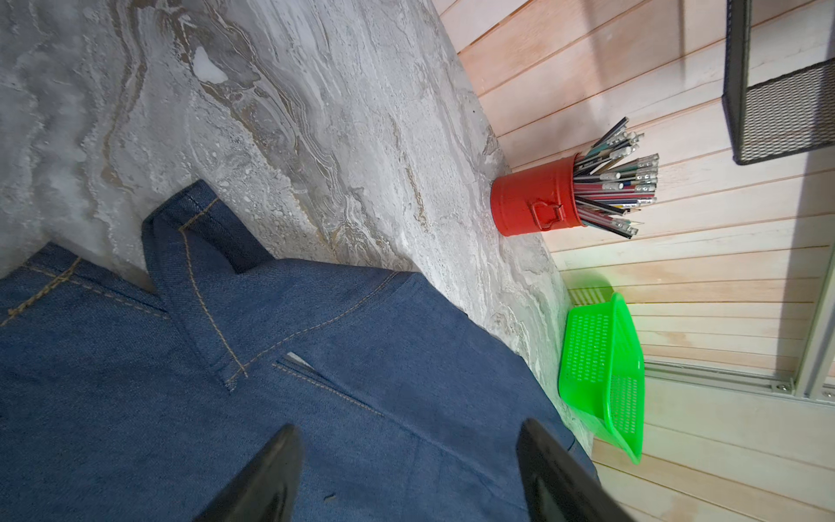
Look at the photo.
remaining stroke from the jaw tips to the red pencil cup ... 33.8 centimeters
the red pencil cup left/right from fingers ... 17.5 centimeters right
